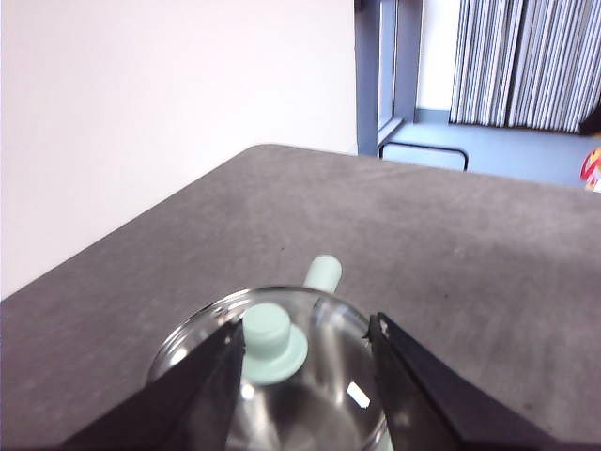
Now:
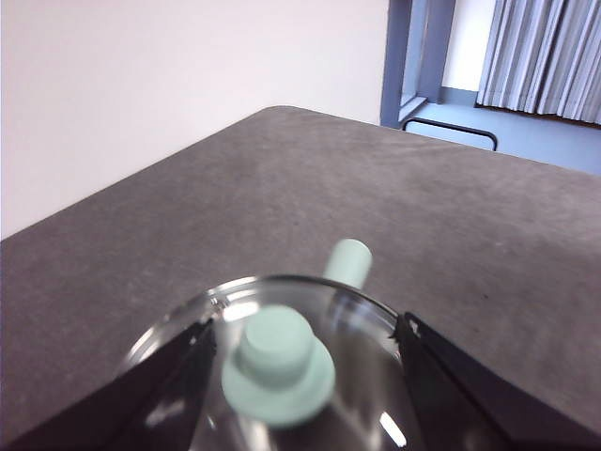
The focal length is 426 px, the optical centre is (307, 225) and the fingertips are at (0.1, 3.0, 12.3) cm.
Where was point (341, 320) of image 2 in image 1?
[319, 318]
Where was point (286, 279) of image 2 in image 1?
[273, 289]
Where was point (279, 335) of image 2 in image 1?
[265, 321]
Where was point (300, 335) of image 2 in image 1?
[281, 321]
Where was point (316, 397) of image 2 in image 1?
[294, 363]
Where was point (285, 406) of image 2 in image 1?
[271, 370]
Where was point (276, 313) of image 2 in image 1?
[263, 306]
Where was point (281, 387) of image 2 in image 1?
[269, 358]
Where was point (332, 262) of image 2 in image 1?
[310, 275]
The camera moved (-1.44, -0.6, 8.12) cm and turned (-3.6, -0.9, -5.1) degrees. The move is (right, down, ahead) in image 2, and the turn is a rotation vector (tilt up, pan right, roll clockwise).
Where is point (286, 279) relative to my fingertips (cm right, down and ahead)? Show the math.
In image 1: (273, 289)
Lens distortion: small
Corrected for the turn = (273, 289) rotated by (3.6, 0.9, 5.1) degrees = (276, 259)
Parallax in y = 259 - 279 = -20 px
Pixels from centre = 259 - 225 = 34 px
Depth = (focal length * move down - pixels from centre * move ahead) / parallax = (426 * (-0.6) - 34 * 8.12) / (-20) = (-255.6 - 276.08) / (-20) = -531.68 / (-20) = 26.6 cm
Right of the camera = (x - centre x) * depth / focal length = (286 - 307) * 26.6 / 426 = -1.3 cm
Down from the camera = (y - centre y) * depth / focal length = (279 - 225) * 26.6 / 426 = 3.4 cm
Offset = (right, down, depth) - fingertips = (-1.3, 3.4, 26.6) - (0.1, 3.0, 12.3) = (-1.4, 0.4, 14.3) cm
Would the fingertips close on that exact spot? no
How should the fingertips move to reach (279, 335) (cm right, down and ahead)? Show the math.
In image 1: (265, 321)
Lens distortion: small
Corrected for the turn = (265, 321) rotated by (3.6, 0.9, 5.1) degrees = (265, 289)
Parallax in y = 289 - 335 = -46 px
Pixels from centre = 289 - 225 = 64 px
Depth = (focal length * move down - pixels from centre * move ahead) / parallax = (426 * (-0.6) - 64 * 8.12) / (-46) = (-255.6 - 519.68) / (-46) = -775.28 / (-46) = 16.9 cm
Right of the camera = (x - centre x) * depth / focal length = (279 - 307) * 16.9 / 426 = -1.1 cm
Down from the camera = (y - centre y) * depth / focal length = (335 - 225) * 16.9 / 426 = 4.4 cm
Offset = (right, down, depth) - fingertips = (-1.1, 4.4, 16.9) - (0.1, 3.0, 12.3) = (-1.2, 1.4, 4.6) cm
Would the fingertips close on that exact spot? no
